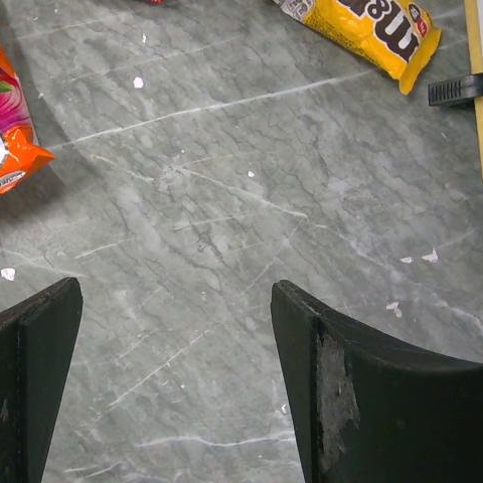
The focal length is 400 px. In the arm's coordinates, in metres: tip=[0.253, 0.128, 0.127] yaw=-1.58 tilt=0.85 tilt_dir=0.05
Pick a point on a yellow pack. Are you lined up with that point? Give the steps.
Yellow pack: pixel (394, 34)
Going straight down, the gripper lands at: (197, 258)
Gap right in the image ≈ 0.116 m
Gap up in the image ≈ 0.134 m
Image right, in the arm's axes = (cos(yaw), sin(yaw)) = (cos(-1.58), sin(-1.58)) = (-0.009, -1.000)
Image up, in the arm's axes = (-sin(yaw), cos(yaw)) = (1.000, -0.009)
Move = gap right × image right + gap up × image up = 0.116 × (-0.009, -1.000) + 0.134 × (1.000, -0.009) = (0.133, -0.117) m
Target = tip + move = (0.253, 0.128) + (0.133, -0.117) = (0.386, 0.011) m
Length of the move = √(0.133² + (-0.117)²) = 0.177 m
Lined up (within 0.02 m)? 0.177 ≥ 0.02, so no
